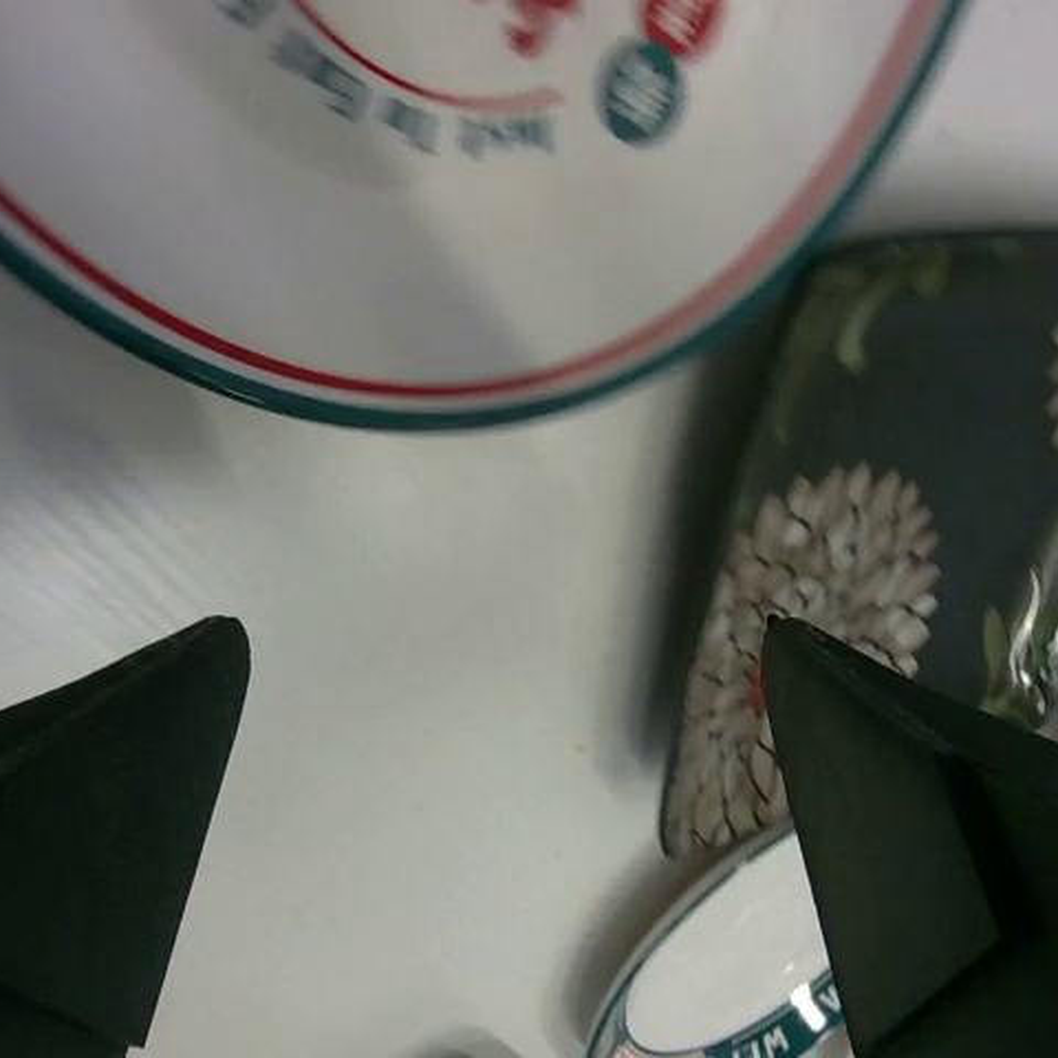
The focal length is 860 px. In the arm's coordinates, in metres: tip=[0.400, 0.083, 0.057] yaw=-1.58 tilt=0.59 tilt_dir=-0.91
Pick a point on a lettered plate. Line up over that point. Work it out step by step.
Lettered plate: pixel (728, 979)
Where the gripper would land: (396, 504)
Error right in the picture ~ 0.131 m
Error up in the picture ~ -0.274 m
Picture right, in the arm's axes = (cos(yaw), sin(yaw)) = (cos(-1.58), sin(-1.58)) = (-0.009, -1.000)
Picture up, in the arm's axes = (-sin(yaw), cos(yaw)) = (1.000, -0.009)
Move = error right * picture right + error up * picture up = 0.131 * (-0.009, -1.000) + (-0.274) * (1.000, -0.009) = (-0.275, -0.129) m
New position = tip + move = (0.400, 0.083) + (-0.275, -0.129) = (0.125, -0.046) m
Length of the move = sqrt((-0.275)**2 + (-0.129)**2) = 0.304 m
Lined up before the move (within 0.02 m)? 0.304 >= 0.02, so no
